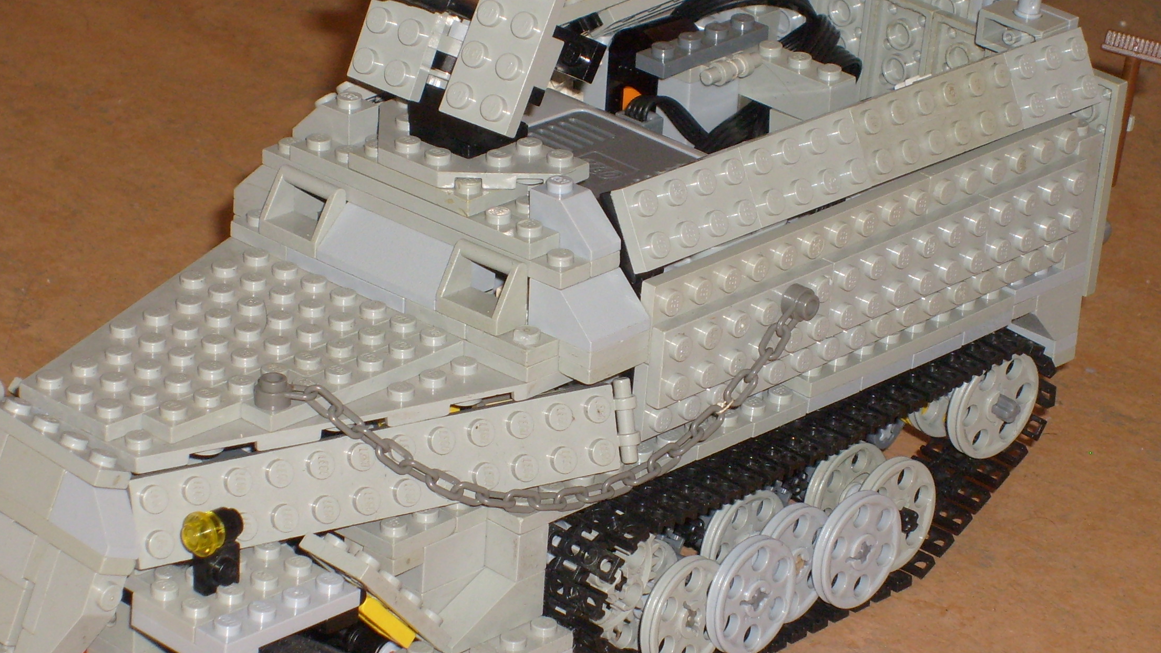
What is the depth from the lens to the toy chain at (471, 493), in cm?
82.9
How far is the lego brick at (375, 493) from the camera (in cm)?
81.2
